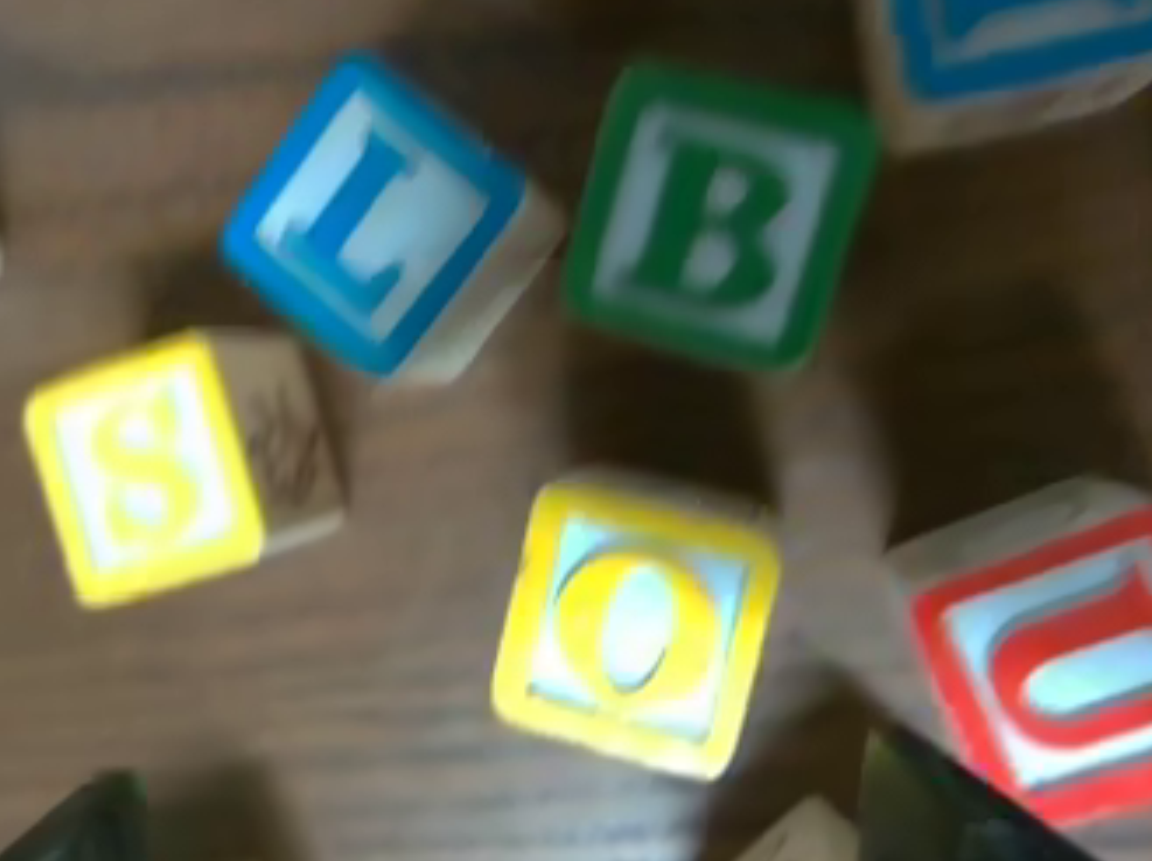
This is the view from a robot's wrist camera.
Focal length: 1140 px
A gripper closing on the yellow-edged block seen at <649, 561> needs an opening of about 29 millimeters.
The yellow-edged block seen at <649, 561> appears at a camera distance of 134 millimeters.
